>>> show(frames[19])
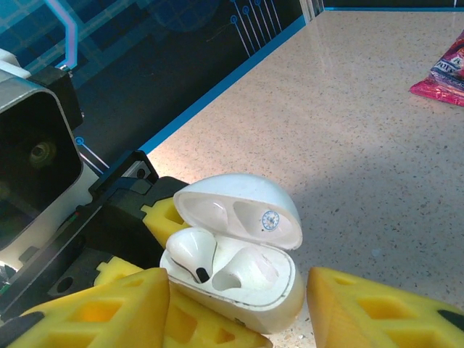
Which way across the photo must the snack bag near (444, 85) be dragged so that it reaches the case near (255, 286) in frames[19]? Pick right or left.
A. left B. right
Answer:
A
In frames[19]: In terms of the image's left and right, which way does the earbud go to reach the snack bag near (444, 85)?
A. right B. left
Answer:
A
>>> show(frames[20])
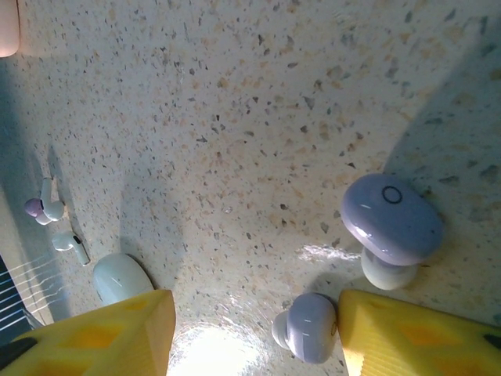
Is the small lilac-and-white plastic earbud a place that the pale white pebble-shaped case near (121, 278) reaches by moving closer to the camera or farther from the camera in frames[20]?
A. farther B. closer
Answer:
B
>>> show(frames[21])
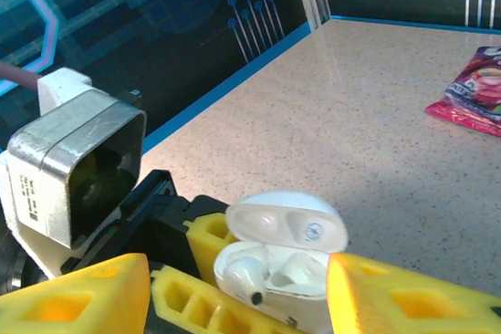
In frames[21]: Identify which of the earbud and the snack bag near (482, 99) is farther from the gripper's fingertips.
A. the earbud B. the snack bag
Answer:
B
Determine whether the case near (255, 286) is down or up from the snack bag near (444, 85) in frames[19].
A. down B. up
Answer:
A
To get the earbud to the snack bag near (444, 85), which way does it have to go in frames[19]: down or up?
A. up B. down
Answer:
A
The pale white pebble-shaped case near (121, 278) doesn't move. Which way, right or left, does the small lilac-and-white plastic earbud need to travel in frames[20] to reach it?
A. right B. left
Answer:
B
